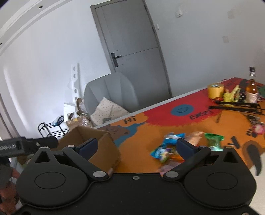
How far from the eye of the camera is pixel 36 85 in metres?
1.642

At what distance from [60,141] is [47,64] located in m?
1.973

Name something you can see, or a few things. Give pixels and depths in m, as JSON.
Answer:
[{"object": "colourful tablecloth", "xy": [190, 122], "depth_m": 0.388}]

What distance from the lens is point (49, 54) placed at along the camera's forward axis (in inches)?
60.04

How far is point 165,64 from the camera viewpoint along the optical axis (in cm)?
193.9

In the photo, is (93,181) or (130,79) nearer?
(93,181)

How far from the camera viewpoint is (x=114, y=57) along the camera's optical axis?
1.790 metres

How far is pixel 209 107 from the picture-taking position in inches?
16.03

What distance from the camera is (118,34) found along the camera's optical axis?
1.663 m

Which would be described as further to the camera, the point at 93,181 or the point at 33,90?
the point at 33,90

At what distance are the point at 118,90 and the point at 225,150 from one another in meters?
1.091

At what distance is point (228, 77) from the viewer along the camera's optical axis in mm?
743

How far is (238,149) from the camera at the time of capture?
217mm

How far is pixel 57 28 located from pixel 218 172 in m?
2.349

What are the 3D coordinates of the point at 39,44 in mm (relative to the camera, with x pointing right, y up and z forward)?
(-1667, 1119, 1402)

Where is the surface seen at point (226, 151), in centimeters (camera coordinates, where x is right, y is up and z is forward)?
(6.6, -3.1, 6.9)

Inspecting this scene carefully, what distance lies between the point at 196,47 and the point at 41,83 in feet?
7.656

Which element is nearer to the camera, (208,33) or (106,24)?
(208,33)
